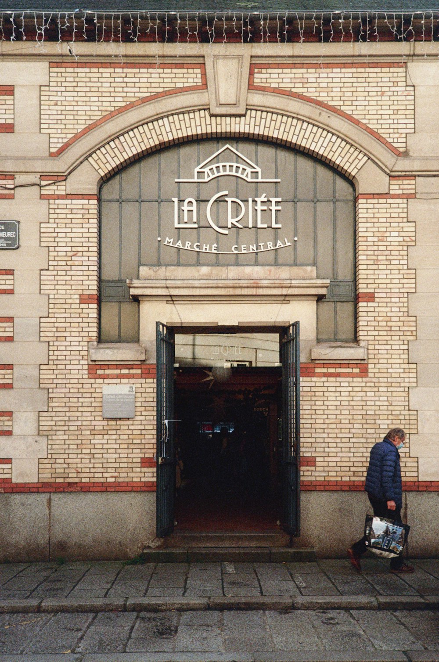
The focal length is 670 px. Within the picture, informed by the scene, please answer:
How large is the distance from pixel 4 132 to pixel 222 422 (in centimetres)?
950

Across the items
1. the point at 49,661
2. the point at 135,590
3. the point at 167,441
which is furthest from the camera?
the point at 167,441

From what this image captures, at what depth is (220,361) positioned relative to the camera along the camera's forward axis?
43.5ft

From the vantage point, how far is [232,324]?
339 inches

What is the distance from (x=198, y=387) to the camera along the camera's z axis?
15461 mm

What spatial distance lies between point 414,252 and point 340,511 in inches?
135

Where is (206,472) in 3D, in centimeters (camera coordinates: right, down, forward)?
(-32, 342, 1605)

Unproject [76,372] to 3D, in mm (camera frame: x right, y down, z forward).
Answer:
(-1823, 522, 8461)

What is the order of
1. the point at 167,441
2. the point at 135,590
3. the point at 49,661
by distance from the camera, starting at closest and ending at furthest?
the point at 49,661 → the point at 135,590 → the point at 167,441

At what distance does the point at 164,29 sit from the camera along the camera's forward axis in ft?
28.3

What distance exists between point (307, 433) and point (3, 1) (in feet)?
22.9

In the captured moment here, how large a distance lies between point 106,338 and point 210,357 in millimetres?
4528

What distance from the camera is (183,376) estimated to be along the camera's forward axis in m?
14.9

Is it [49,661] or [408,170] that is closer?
[49,661]

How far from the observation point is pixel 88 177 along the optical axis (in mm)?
8617

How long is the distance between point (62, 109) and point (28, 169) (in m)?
0.90

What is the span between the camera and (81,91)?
865 cm

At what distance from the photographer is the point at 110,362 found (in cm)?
848

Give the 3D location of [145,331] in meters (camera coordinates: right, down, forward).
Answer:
(-0.96, 0.00, 8.59)

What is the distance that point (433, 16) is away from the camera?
8.50m

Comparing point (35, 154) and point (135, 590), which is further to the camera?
point (35, 154)

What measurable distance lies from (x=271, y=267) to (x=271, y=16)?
3190 millimetres
